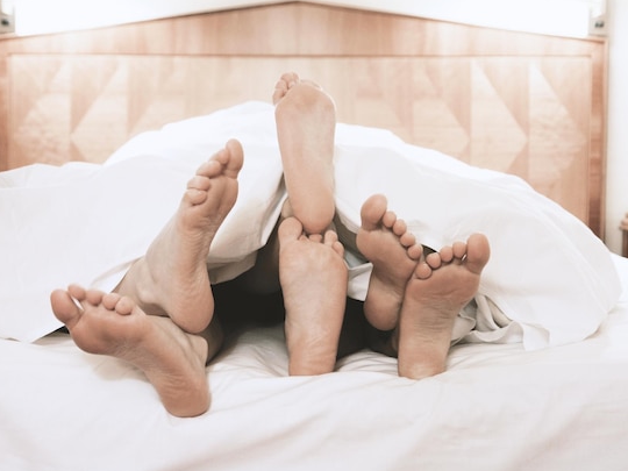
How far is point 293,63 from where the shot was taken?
2284 millimetres

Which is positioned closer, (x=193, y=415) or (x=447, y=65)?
(x=193, y=415)

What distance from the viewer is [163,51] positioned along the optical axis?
226 cm

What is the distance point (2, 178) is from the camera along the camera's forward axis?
125 cm

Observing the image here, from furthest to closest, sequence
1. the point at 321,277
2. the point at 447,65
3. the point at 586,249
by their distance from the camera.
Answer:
the point at 447,65 > the point at 586,249 > the point at 321,277

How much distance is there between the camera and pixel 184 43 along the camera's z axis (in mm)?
2262

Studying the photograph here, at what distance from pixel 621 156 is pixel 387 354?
189cm

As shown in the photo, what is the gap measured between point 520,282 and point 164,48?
1.78 meters

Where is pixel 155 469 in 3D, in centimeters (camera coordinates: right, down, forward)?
(-17, 25, 66)

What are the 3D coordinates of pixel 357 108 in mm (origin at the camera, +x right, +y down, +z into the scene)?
(157, -458, 2293)

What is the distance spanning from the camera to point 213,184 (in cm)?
70

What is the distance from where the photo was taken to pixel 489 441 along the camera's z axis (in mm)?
690

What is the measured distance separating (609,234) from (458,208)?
1.78m

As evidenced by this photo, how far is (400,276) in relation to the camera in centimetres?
77

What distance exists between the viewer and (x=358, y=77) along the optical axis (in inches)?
90.3

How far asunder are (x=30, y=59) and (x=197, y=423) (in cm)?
199

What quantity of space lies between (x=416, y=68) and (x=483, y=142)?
1.19 feet

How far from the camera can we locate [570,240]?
3.16 ft

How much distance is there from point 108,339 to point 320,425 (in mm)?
242

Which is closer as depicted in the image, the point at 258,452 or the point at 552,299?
the point at 258,452

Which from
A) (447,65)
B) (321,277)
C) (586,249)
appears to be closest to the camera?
(321,277)

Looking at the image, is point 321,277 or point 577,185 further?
point 577,185

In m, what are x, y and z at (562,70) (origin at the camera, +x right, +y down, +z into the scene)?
(0.90, -0.60, 2.33)
